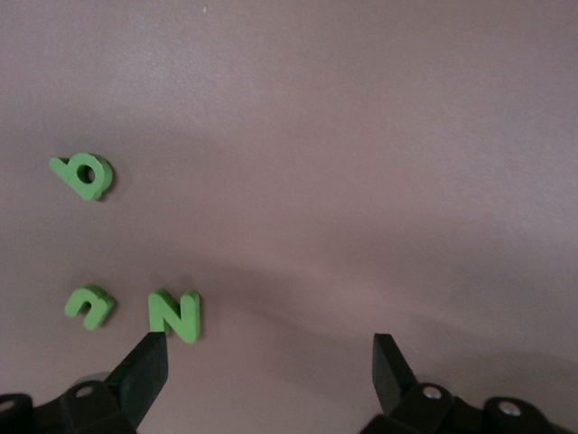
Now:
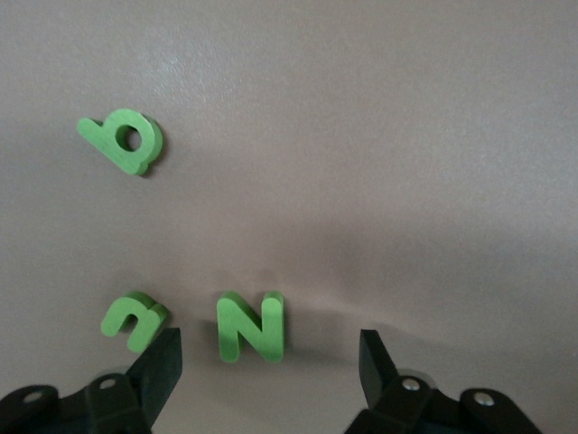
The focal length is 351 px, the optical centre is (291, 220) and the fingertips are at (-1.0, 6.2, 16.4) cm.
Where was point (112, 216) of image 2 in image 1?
[75, 228]
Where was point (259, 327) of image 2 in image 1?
[179, 316]
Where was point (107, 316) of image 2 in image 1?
[69, 302]
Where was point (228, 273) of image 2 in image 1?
[159, 275]
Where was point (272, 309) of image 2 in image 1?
[188, 304]
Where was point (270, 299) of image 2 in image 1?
[187, 297]
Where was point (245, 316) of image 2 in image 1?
[168, 307]
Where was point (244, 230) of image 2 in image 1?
[171, 244]
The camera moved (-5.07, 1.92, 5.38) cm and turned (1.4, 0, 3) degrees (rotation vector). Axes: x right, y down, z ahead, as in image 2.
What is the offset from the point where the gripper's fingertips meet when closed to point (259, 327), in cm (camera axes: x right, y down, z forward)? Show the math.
Same point in image 1: (179, 316)
Lens distortion: small
With the camera's turn undone = (179, 316) rotated by (-1.4, 0, -3) degrees = (184, 331)
Shift in x = 184 − 259 = -75 px
Pixels from centre = 184 − 291 = -107 px
Depth = (focal length × move right − pixels from centre × move ahead) / shift = (351 × (-5.07) − (-107) × 5.38) / (-75) = (-1779.57 − (-575.66)) / (-75) = -1203.91 / (-75) = 16.1 cm
Right of the camera = (x − centre x) × depth / focal length = (259 − 291) × 16.1 / 351 = -1.5 cm
Down from the camera = (y − centre y) × depth / focal length = (327 − 220) × 16.1 / 351 = 4.9 cm
Offset = (right, down, depth) − fingertips = (-1.5, 4.9, 16.1) − (-1.0, 6.2, 16.4) = (-0.5, -1.3, -0.3) cm
Would the fingertips close on that exact spot? maybe
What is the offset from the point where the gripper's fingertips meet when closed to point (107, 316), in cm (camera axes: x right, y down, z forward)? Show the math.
Same point in image 1: (69, 302)
Lens distortion: small
With the camera's turn undone = (69, 302) rotated by (-1.4, 0, -3) degrees = (72, 323)
Shift in x = 72 − 107 = -35 px
Pixels from centre = 72 − 291 = -219 px
Depth = (focal length × move right − pixels from centre × move ahead) / shift = (351 × (-5.07) − (-219) × 5.38) / (-35) = (-1779.57 − (-1178.22)) / (-35) = -601.35 / (-35) = 17.2 cm
Right of the camera = (x − centre x) × depth / focal length = (107 − 291) × 17.2 / 351 = -9.0 cm
Down from the camera = (y − centre y) × depth / focal length = (316 − 220) × 17.2 / 351 = 4.7 cm
Offset = (right, down, depth) − fingertips = (-9.0, 4.7, 17.2) − (-1.0, 6.2, 16.4) = (-8.0, -1.5, 0.8) cm
Would the fingertips close on that exact spot? no
